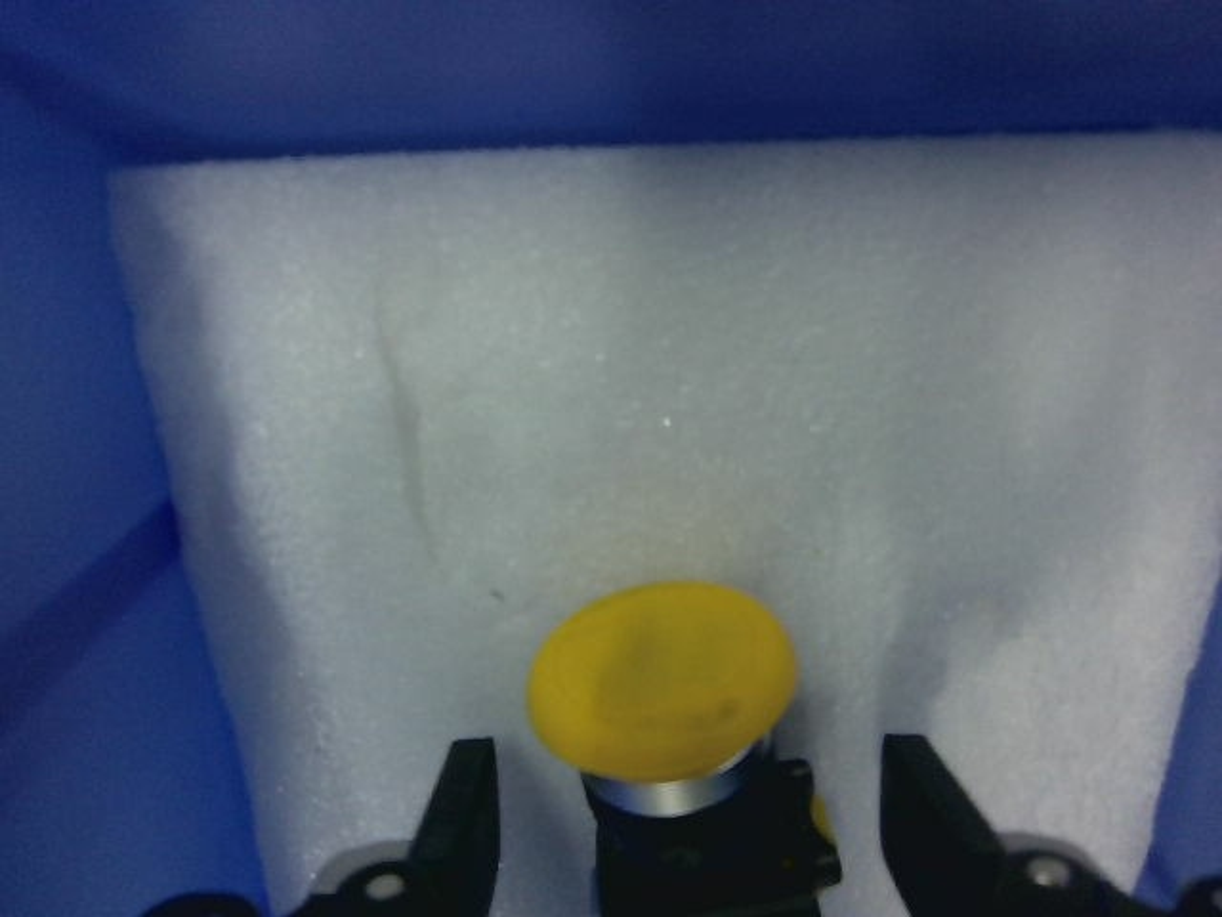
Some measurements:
Question: How wide does the hand have to open to take the yellow cap at [669, 677] (cm)?
Answer: 3.8 centimetres

Question: What's the z-distance of the yellow cap at [669, 677] from the camera (cm)?
Answer: 12.5 centimetres

